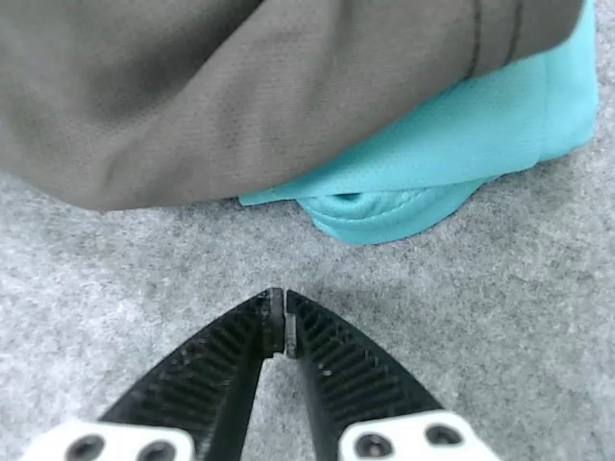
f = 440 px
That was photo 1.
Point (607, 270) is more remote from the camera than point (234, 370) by 5.2 cm.
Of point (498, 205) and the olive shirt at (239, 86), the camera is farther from point (498, 205).
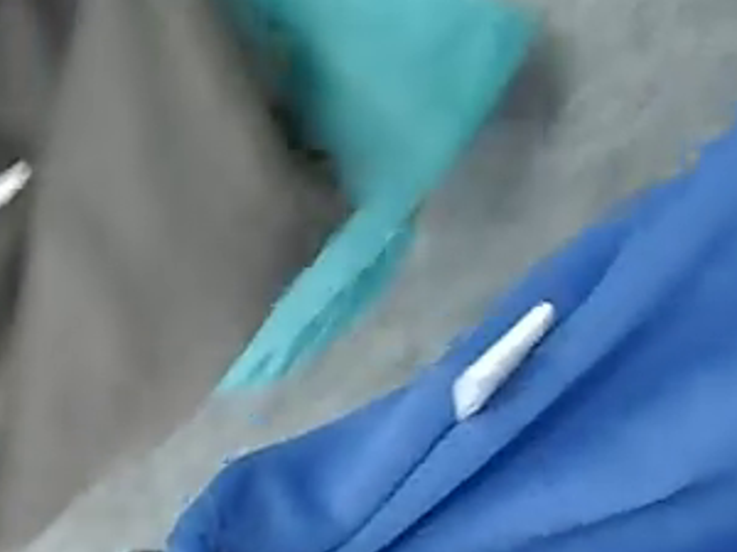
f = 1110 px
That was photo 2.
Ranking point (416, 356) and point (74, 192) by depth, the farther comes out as point (416, 356).
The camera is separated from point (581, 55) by 23.2 cm.
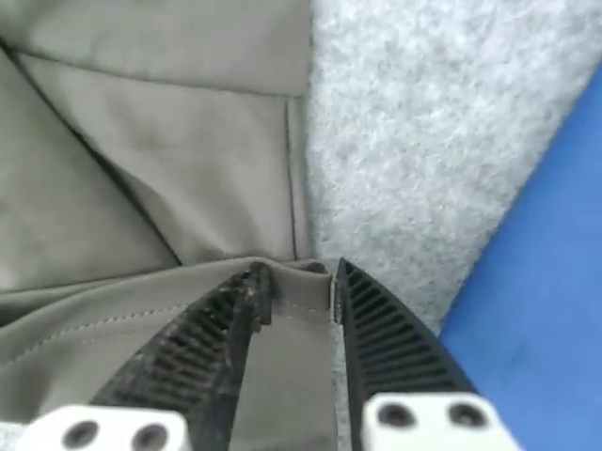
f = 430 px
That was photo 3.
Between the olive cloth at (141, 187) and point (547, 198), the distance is 10.9 cm.
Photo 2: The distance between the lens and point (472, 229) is 23.8 cm.
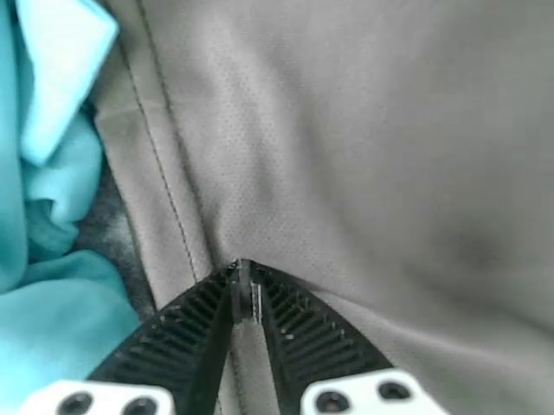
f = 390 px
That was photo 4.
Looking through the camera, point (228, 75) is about 10.3 cm away.
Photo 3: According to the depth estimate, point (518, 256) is 11.6 cm from the camera.
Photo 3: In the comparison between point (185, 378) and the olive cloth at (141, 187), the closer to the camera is point (185, 378).
